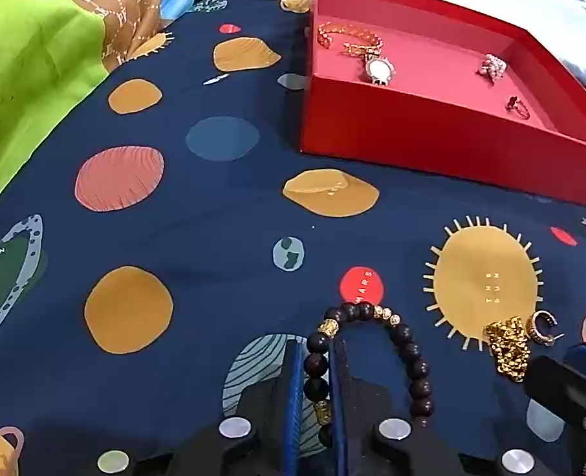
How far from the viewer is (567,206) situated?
0.228 m

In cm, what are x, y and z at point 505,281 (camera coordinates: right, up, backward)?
(10.5, -2.1, -17.7)

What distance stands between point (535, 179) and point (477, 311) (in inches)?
4.28

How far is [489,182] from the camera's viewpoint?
222 millimetres

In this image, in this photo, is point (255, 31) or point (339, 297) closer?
point (339, 297)

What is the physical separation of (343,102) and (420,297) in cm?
10.0

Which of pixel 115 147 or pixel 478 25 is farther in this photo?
pixel 478 25

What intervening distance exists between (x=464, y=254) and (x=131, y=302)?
0.153 m

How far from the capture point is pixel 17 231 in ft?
0.524

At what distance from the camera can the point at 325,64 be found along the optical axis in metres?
0.289

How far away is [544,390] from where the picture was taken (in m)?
0.120

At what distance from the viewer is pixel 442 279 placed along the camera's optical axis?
17.6 cm

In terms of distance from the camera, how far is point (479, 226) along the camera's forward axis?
0.186m

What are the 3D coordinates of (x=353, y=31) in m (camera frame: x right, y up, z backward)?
(0.054, 0.193, -0.333)

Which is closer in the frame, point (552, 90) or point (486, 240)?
point (486, 240)

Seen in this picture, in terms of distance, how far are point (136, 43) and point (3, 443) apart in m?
0.302

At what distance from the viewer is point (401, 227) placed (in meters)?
0.188

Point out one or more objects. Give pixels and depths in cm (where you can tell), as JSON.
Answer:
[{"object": "red open box", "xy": [444, 143], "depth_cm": 20.1}, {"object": "dark bead bracelet", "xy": [408, 351]}, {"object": "navy planet-print bedspread", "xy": [196, 216], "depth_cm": 18.0}]
